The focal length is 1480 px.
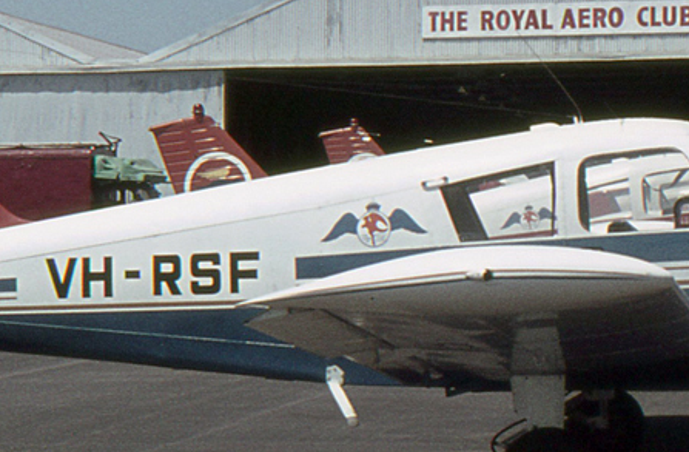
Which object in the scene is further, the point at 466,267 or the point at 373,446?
the point at 373,446

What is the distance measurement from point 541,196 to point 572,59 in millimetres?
31235

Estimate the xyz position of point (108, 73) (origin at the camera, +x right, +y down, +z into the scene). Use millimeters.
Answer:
(-6814, -4407, 43383)

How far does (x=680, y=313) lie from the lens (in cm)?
694

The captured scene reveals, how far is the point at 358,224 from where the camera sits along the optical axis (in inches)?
343

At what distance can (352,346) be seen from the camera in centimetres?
757

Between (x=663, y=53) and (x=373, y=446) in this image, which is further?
(x=663, y=53)

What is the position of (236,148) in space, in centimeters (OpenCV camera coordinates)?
(-174, -124, 2406)

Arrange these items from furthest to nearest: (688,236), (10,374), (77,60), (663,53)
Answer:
(77,60), (663,53), (10,374), (688,236)

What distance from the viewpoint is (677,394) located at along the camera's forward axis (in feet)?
43.3

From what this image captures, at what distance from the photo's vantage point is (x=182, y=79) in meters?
42.6

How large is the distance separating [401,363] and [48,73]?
37.6 m

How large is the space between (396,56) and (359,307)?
33967mm

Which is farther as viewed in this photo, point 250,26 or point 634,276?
point 250,26

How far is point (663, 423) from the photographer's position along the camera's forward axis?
1121cm

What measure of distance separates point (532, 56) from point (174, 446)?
29615 millimetres

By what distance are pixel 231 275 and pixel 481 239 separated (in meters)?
1.52

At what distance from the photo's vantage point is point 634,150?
331 inches

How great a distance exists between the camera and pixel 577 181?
27.5ft

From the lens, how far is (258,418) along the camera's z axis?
1220cm

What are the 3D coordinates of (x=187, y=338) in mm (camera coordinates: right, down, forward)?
(-949, 680, 8987)

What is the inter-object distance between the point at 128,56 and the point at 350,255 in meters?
57.2

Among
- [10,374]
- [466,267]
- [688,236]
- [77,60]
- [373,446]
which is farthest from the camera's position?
[77,60]
